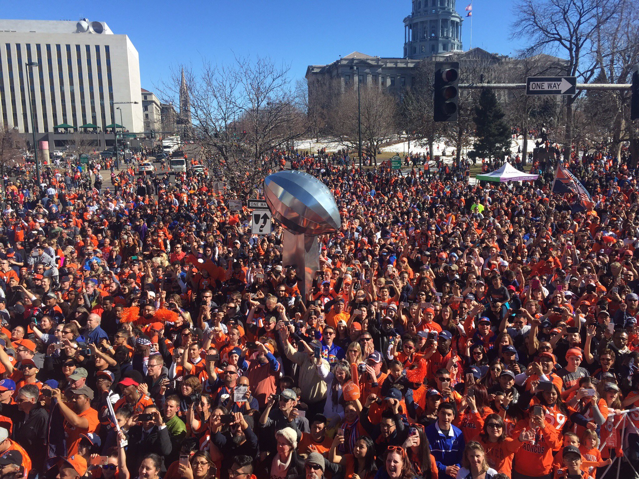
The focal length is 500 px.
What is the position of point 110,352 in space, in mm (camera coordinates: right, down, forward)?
(-2526, 1374, 6027)

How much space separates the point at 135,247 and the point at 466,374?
10.1m

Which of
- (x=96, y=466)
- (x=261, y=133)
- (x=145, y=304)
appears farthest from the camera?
(x=261, y=133)

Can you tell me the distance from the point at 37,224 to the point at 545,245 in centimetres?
1389

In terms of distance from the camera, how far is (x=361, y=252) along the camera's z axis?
11.0 m

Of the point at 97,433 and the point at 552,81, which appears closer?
the point at 97,433

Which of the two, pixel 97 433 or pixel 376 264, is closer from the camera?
pixel 97 433

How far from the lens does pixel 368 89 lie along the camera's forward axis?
201 ft

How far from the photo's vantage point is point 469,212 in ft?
54.6

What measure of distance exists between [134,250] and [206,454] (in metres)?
9.89

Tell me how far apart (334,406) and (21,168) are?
45.7 m

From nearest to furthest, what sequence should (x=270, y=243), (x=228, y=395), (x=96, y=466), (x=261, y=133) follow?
1. (x=96, y=466)
2. (x=228, y=395)
3. (x=270, y=243)
4. (x=261, y=133)

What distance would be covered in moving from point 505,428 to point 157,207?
17.4 meters

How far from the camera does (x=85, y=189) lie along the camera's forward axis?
30016 mm

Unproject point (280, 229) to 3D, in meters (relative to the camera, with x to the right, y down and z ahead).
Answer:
(-1.10, -0.28, 14.24)

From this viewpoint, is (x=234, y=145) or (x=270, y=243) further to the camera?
(x=234, y=145)

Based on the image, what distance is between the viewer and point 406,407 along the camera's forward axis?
4711mm

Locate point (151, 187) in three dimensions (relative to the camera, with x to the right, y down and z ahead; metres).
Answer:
(-9.25, -2.88, 27.39)

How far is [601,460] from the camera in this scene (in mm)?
4238

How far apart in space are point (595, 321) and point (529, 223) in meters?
7.92

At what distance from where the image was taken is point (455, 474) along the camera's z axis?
155 inches

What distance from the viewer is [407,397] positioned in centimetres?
479

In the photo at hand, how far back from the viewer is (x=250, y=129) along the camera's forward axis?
19156 mm
